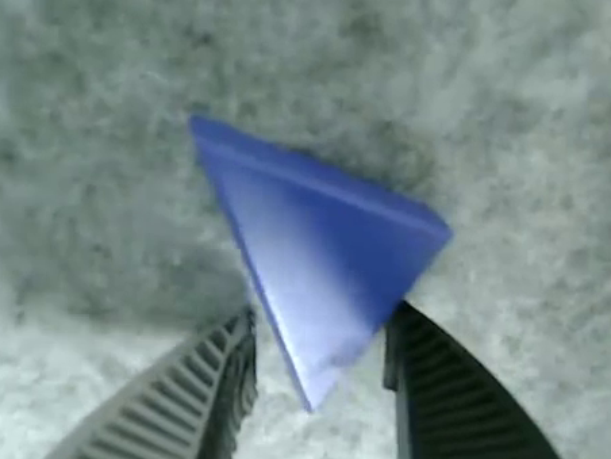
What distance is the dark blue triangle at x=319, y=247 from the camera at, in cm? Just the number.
10.5
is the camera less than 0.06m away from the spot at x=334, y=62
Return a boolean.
False
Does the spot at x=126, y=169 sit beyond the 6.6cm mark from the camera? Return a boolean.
True
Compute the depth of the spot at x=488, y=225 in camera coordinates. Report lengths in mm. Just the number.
122
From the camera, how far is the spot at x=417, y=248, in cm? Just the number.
10.7
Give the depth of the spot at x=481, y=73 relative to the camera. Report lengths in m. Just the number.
0.104
